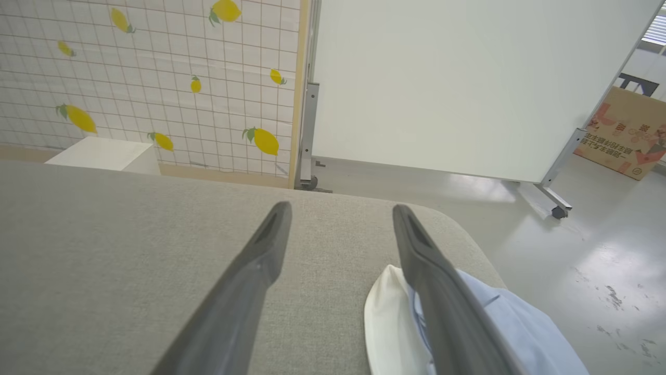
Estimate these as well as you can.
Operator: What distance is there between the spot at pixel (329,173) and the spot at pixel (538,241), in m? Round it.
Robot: I get 0.91 metres.
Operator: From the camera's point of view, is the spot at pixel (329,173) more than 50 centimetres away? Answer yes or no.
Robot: Yes
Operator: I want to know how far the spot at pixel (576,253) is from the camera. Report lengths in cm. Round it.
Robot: Estimated at 100 centimetres.
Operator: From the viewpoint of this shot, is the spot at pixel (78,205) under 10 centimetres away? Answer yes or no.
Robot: No
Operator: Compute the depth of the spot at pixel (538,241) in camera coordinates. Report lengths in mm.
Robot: I'd say 1034 millimetres.
